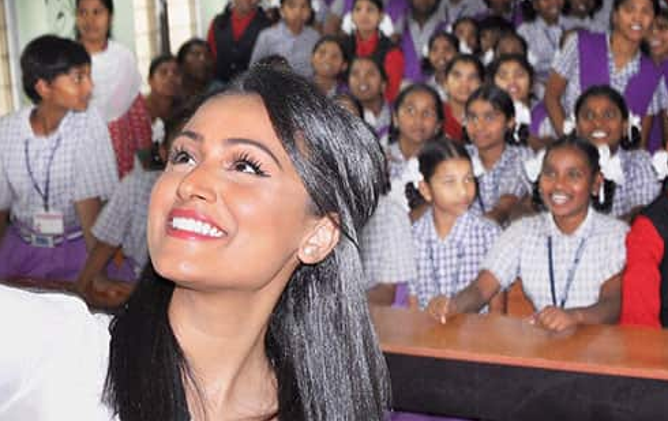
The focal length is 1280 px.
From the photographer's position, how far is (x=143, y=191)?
14.3 feet

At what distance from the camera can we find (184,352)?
1.27 m

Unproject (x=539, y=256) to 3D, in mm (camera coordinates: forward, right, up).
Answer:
(3823, 600, -134)

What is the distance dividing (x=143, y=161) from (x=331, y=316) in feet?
13.8

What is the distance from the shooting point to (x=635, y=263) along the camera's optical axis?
3498 mm

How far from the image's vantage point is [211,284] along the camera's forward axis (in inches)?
47.6

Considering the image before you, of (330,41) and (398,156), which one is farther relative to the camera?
(330,41)

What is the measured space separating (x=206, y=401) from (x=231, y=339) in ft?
0.22

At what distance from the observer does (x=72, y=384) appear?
1129mm

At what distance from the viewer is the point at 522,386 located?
322 centimetres

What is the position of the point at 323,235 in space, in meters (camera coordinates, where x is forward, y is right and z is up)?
(1.34, -0.01, -0.03)

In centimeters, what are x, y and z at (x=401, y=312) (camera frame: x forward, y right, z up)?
(366, 19, -29)

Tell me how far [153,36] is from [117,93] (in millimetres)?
2301

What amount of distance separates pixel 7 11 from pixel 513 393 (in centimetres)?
440

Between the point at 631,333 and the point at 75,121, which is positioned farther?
the point at 75,121

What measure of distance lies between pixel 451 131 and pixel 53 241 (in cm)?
228

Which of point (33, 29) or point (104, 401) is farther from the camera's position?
point (33, 29)

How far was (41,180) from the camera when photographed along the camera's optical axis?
13.8ft

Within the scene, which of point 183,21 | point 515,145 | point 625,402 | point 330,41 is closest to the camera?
point 625,402

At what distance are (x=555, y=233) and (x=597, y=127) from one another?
1109 mm

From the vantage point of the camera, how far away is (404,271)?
4.06 meters

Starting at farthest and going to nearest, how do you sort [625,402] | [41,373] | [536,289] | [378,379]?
[536,289] → [625,402] → [378,379] → [41,373]

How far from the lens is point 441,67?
6.66 m
